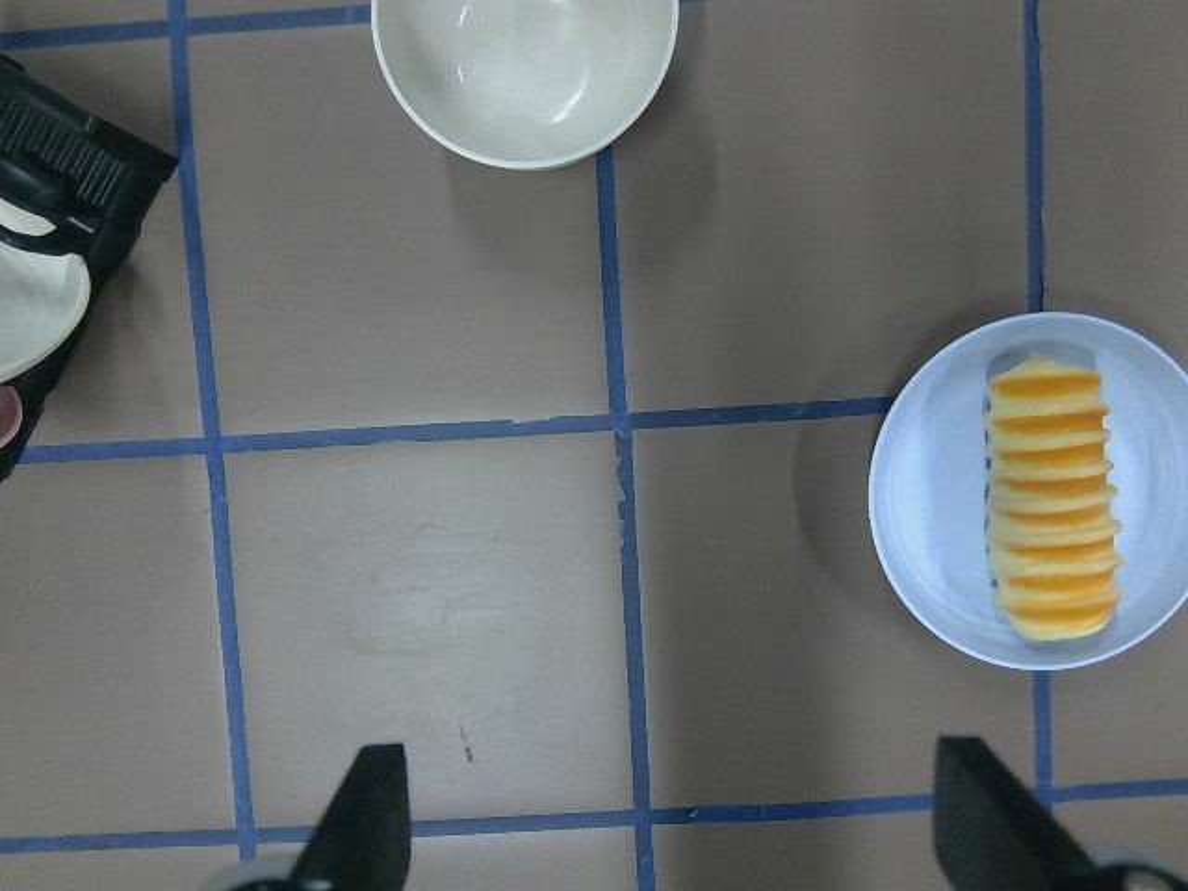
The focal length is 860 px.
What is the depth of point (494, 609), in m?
0.51
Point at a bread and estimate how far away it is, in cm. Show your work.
Position in the image: (1053, 528)
Edges: (1051, 360), (1055, 639)
Size in the image = sqrt((1055 - 1051)^2 + (639 - 360)^2) = 279 px
True size ≈ 15.3 cm
Depth = focal length * true size / size in the image = 860 * 15.3 / 279 = 47.2 cm
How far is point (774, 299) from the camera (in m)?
0.50
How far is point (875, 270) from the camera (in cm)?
49.8
